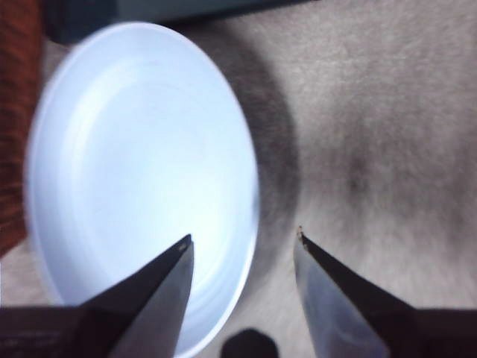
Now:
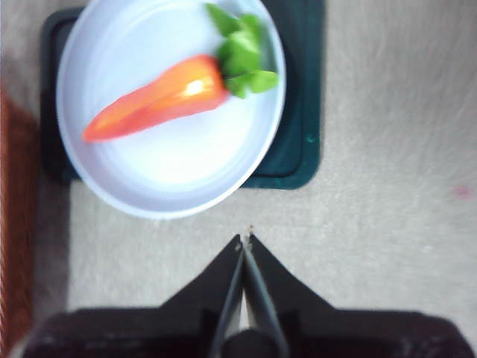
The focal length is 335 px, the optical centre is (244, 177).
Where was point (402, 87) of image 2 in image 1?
out of view
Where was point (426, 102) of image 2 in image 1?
out of view
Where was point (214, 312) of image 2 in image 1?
on the gripper
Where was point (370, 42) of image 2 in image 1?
out of view
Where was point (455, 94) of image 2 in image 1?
out of view
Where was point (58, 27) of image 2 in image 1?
out of view
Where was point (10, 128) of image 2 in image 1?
out of view
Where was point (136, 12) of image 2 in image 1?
out of view
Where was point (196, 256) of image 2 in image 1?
[199, 128]
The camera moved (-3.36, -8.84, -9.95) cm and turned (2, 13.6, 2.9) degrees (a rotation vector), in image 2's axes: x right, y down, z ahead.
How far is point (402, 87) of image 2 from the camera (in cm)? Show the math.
Same point in image 1: out of view, so can't triangulate
Depth by eye: about 23.7 cm
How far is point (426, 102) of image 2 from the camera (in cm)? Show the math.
Same point in image 1: out of view, so can't triangulate
Depth by eye: about 23.2 cm
